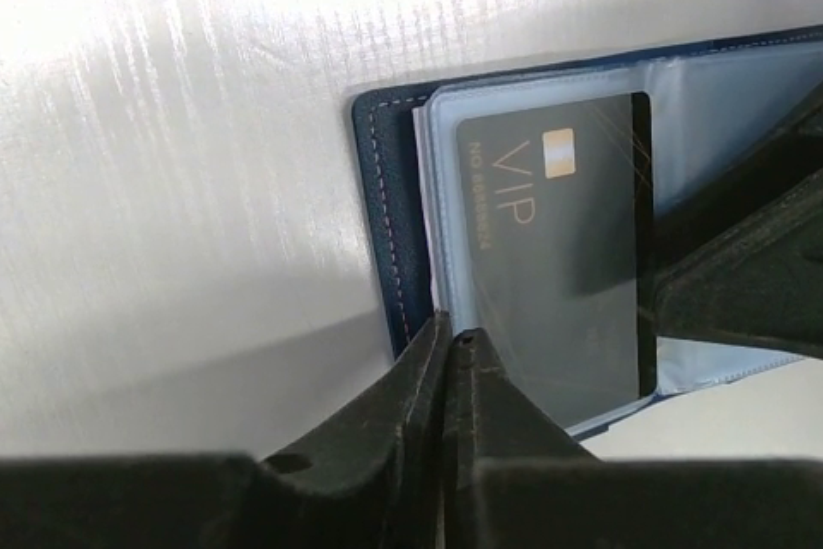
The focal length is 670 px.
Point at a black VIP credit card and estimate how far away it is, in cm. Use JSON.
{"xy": [554, 177], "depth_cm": 15.9}
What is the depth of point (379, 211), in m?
0.151
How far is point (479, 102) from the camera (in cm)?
14.7
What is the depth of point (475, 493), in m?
0.033
